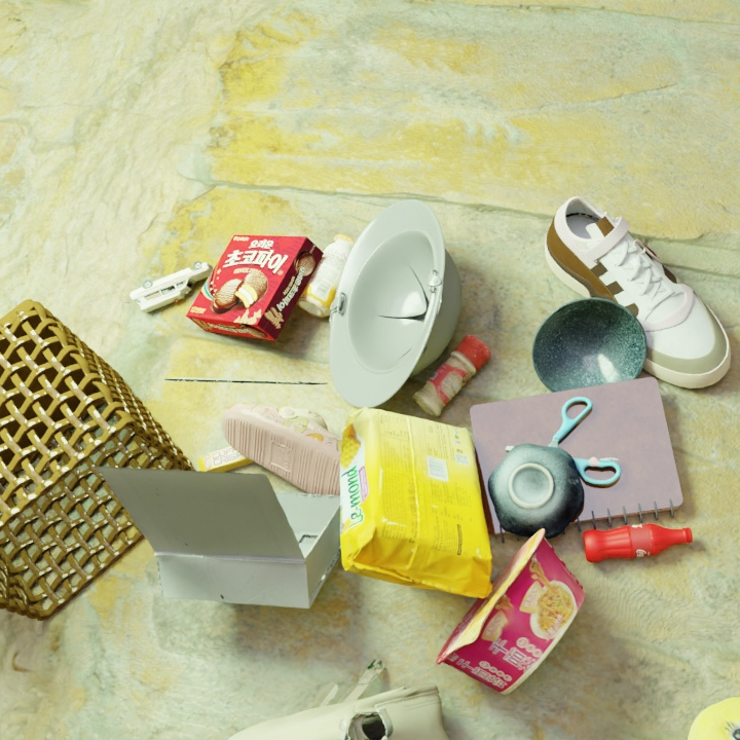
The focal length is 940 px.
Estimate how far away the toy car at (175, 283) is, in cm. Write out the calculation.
Opposite edges: (131, 298), (211, 266)
Actual size ≈ 11.8 cm
Size in pixels = √((211 − 131)² + (298 − 266)²) = 86 px
Distance = focal length × actual size / size in pixels = 940 × 11.8 / 86 = 129.0 cm
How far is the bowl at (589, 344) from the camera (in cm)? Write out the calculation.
Opposite edges: (532, 345), (647, 345)
Actual size ≈ 13.8 cm
Size in pixels = 647 − 532 = 115 px
Distance = focal length × actual size / size in pixels = 940 × 13.8 / 115 = 112.8 cm
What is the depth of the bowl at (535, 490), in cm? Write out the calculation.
Opposite edges: (487, 490), (583, 490)
Actual size ≈ 10.7 cm
Size in pixels = 583 − 487 = 96 px
Distance = focal length × actual size / size in pixels = 940 × 10.7 / 96 = 104.8 cm
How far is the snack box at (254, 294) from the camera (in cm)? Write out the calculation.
Opposite edges: (283, 235), (228, 336)
Actual size ≈ 14.9 cm
Size in pixels = √((283 − 228)² + (336 − 235)²) = 115 px
Distance = focal length × actual size / size in pixels = 940 × 14.9 / 115 = 121.8 cm
